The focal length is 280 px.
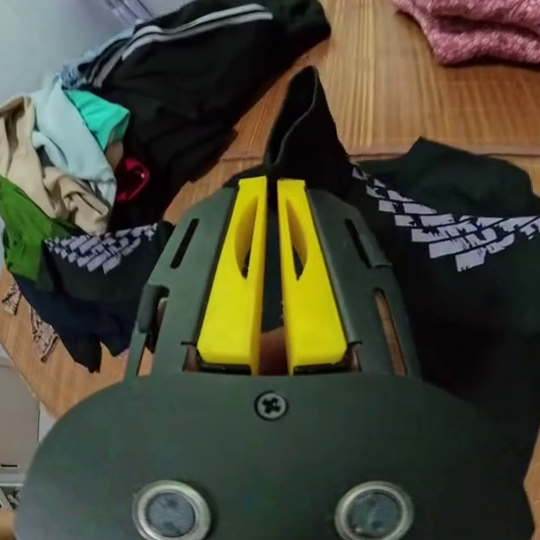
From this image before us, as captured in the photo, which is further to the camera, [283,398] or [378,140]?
[378,140]

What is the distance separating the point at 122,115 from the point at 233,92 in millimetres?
252

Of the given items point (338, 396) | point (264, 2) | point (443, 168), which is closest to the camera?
point (338, 396)

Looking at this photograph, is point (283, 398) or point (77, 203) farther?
point (77, 203)

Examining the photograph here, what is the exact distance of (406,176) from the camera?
401mm

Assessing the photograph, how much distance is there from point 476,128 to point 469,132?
17 millimetres

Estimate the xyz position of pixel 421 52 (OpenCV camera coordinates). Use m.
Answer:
(0.336, -0.447, 0.420)

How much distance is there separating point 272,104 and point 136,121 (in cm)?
31.2

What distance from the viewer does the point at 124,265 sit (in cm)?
55.6

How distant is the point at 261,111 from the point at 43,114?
0.547m

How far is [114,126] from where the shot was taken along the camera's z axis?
0.475m

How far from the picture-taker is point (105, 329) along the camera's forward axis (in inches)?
23.91

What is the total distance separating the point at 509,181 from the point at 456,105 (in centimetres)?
18.7

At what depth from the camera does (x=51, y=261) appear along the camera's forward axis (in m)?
0.556

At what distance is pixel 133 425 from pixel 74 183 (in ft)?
2.045

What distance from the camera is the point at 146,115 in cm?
50.3

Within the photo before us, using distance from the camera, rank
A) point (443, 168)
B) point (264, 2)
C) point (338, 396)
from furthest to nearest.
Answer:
point (264, 2), point (443, 168), point (338, 396)

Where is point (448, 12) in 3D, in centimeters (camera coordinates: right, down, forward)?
(32.6, -42.8, 28.3)

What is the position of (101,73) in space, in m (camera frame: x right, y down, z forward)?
(-0.430, -0.450, 0.496)

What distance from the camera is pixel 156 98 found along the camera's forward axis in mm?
496

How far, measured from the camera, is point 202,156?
57.1 cm

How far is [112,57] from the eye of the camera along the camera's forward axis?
489 mm
